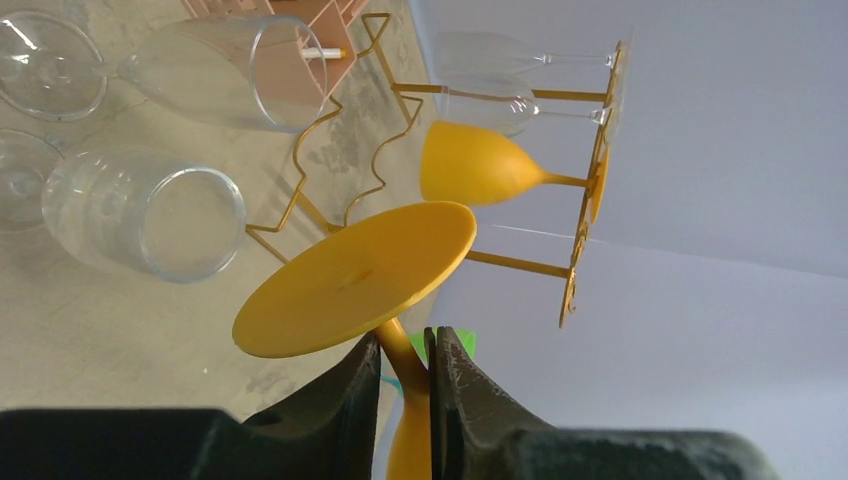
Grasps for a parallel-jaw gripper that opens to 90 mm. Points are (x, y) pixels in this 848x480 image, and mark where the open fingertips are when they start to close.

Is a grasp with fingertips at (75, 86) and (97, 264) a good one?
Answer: No

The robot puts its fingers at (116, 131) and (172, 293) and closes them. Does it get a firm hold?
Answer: Yes

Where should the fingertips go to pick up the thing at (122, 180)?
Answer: [[134, 295], [175, 139]]

